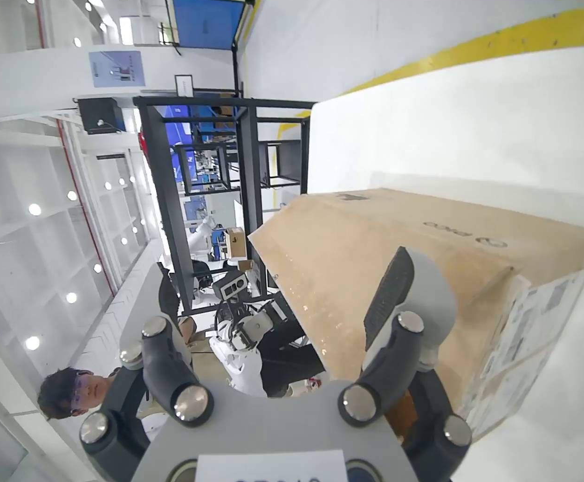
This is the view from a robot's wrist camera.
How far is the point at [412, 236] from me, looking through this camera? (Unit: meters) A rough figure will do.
Around 0.17m.
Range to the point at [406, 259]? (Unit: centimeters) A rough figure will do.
It's roughly 9cm from the lens.
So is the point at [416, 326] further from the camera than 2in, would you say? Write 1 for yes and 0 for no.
1
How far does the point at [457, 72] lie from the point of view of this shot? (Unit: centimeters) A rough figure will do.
I'd say 27cm.
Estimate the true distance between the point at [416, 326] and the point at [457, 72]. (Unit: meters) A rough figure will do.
I'd say 0.36m.
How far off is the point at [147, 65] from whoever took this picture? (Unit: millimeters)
Roughly 2595mm from the viewpoint.
